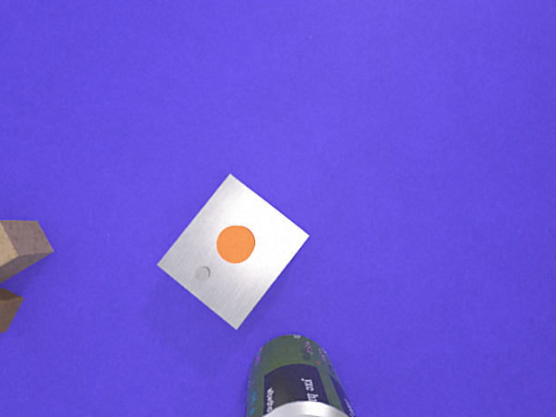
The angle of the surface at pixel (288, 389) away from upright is 0 degrees.
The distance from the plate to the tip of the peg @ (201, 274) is 0.006 metres.
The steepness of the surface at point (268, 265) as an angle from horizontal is 0 degrees.
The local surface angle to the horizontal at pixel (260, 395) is 90 degrees.
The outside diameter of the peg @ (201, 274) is 0.011 metres.
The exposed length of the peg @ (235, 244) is 0.023 metres.
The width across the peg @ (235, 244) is 0.028 metres.
